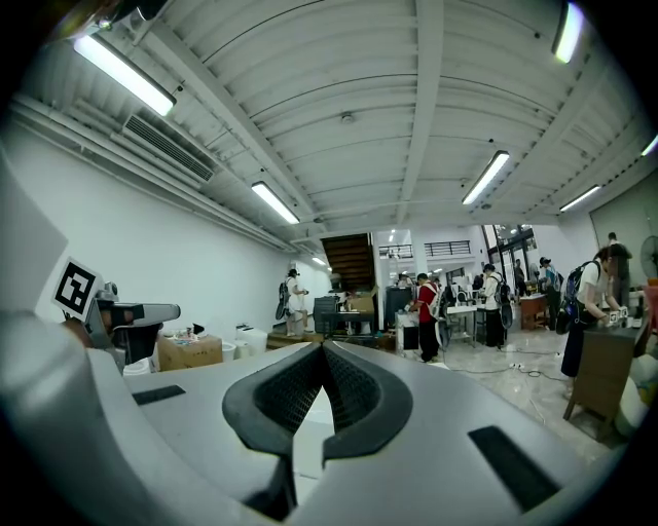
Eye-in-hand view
Tell me if the spot at (223, 257) is farther away than the spot at (404, 173). (yes/no) yes
From where the camera stands, is the spot at (385, 339) or the spot at (216, 147) closer? the spot at (216, 147)
Camera distance of the spot at (242, 255)? 3.1 m
Where along the depth axis is the spot at (458, 157), counting from the camera? 1.4 m
Report the depth value at the spot at (323, 141). 1.5 m
How much distance lies between the spot at (223, 257) and the spot at (323, 141), point to point? 2.5 m
